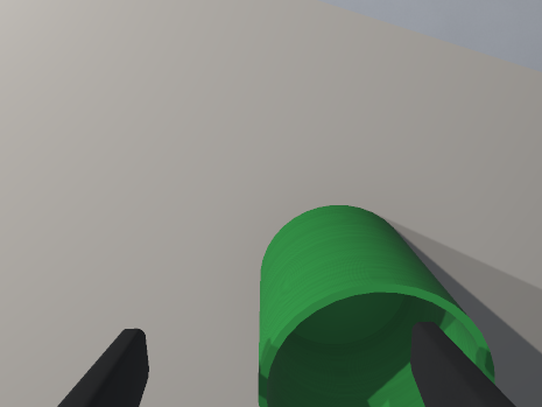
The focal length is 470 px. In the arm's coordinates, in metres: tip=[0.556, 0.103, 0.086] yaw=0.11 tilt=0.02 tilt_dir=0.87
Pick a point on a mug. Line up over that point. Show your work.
Mug: pixel (350, 346)
Where the gripper would land: (272, 223)
Error right in the image ~ 0.042 m
Error up in the image ~ -0.070 m
Image right, in the arm's axes = (cos(yaw), sin(yaw)) = (cos(0.11), sin(0.11)) = (0.994, 0.110)
Image up, in the arm's axes = (-sin(yaw), cos(yaw)) = (-0.110, 0.994)
Move = error right * image right + error up * image up = 0.042 * (0.994, 0.110) + (-0.070) * (-0.110, 0.994) = (0.049, -0.065) m
Target = tip + move = (0.556, 0.103) + (0.049, -0.065) = (0.605, 0.038) m
Length of the move = sqrt(0.049**2 + (-0.065)**2) = 0.081 m
Lined up to begin with (within 0.02 m)? 0.081 >= 0.02, so no
